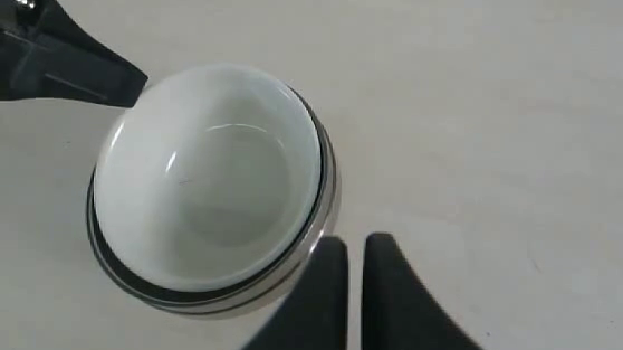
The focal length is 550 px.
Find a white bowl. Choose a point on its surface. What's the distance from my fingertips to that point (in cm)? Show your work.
Where the fingertips would meet: at (353, 275), depth ~ 12.0 cm
White bowl: at (207, 178), depth ~ 37.1 cm
Ahead = object depth - fingertip depth = 37.1 - 12.0 = 25.1 cm
Right of the fingertips ~ -9.9 cm
Down from the fingertips ~ 0.1 cm
Straight-line distance = sqrt(ahead**2 + right**2 + down**2) = sqrt(25.1**2 + (-9.9)**2 + 0.1**2) = 27.0 cm
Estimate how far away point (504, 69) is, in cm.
40.1
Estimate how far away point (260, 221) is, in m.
0.359
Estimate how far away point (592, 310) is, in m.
0.316
